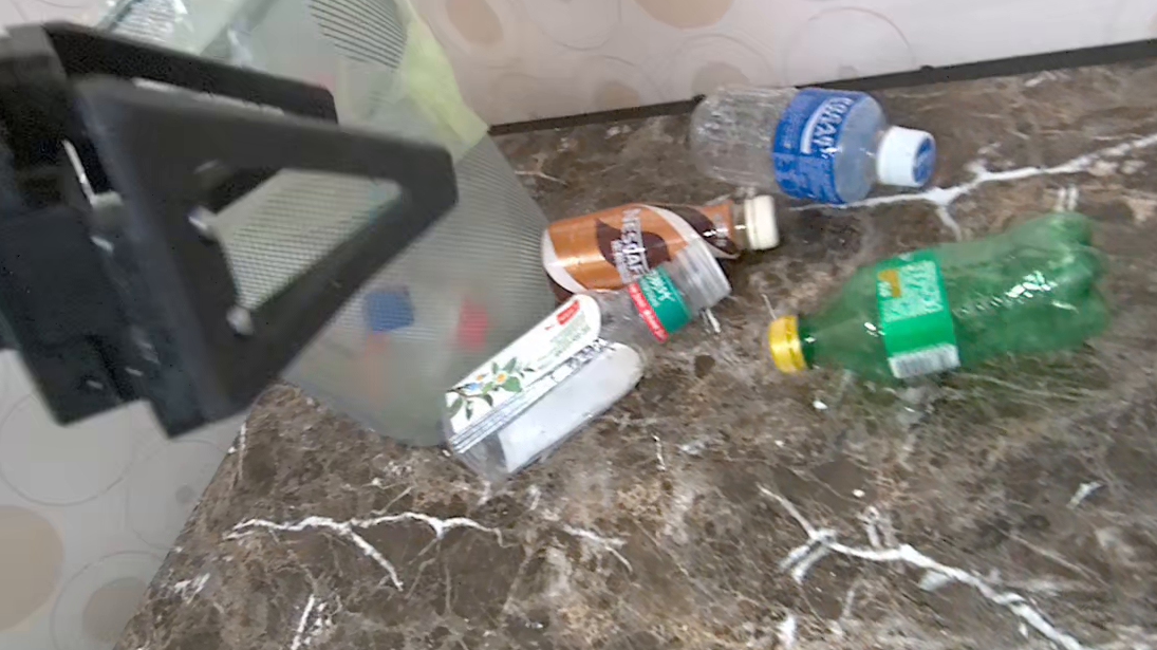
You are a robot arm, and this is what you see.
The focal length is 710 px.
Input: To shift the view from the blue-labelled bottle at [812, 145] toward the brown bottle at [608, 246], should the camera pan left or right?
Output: left
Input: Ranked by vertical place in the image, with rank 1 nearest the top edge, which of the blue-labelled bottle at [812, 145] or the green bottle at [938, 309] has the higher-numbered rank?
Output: the green bottle
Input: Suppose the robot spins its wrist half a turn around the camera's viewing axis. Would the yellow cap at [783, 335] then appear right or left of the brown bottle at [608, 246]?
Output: left
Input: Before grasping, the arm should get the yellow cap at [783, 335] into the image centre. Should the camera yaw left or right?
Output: right
